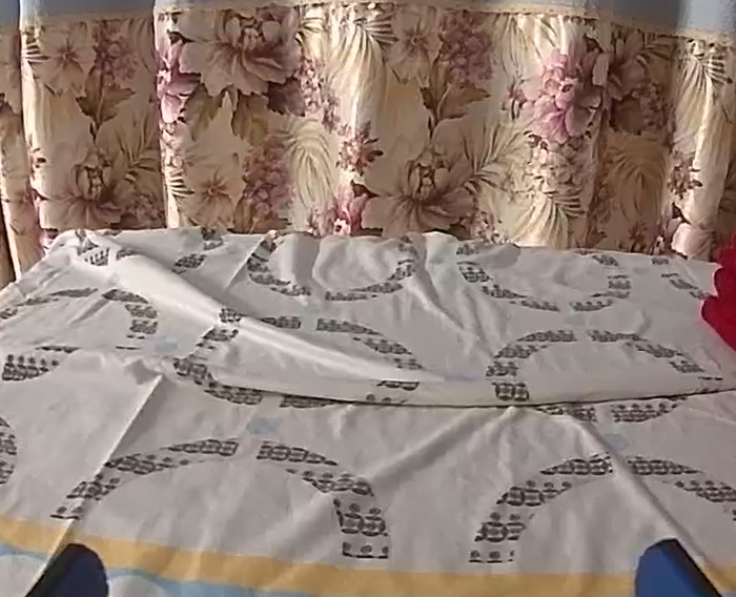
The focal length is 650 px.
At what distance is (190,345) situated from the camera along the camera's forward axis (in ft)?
1.452

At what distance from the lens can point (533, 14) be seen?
701mm

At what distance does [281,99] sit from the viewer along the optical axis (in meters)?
0.847

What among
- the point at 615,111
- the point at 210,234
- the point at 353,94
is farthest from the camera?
the point at 615,111

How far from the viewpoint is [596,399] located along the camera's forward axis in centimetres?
38.6

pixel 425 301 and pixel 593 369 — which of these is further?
pixel 425 301

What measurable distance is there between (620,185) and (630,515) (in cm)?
67.1

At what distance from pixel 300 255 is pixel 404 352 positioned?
7.55 inches

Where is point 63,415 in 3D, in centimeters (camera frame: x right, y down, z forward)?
(-18.6, 6.8, 35.8)

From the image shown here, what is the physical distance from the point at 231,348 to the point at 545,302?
25.7cm

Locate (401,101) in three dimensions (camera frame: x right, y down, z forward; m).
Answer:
(0.040, -0.239, 0.757)

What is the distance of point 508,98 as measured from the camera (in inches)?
30.55

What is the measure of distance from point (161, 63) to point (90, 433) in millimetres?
583

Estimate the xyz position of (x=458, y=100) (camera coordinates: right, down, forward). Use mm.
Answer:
(116, -257, 803)

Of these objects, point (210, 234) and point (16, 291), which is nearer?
point (16, 291)

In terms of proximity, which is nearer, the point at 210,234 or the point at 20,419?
the point at 20,419

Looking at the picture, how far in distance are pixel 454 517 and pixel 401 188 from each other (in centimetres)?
56.6

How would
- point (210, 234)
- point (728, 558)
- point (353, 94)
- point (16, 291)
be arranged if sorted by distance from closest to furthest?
1. point (728, 558)
2. point (16, 291)
3. point (210, 234)
4. point (353, 94)

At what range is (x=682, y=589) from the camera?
9.1cm

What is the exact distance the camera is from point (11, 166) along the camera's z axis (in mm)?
806

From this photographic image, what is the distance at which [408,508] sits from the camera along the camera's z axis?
0.298 metres

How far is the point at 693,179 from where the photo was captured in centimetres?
73.0

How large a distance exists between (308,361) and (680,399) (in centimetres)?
24.9
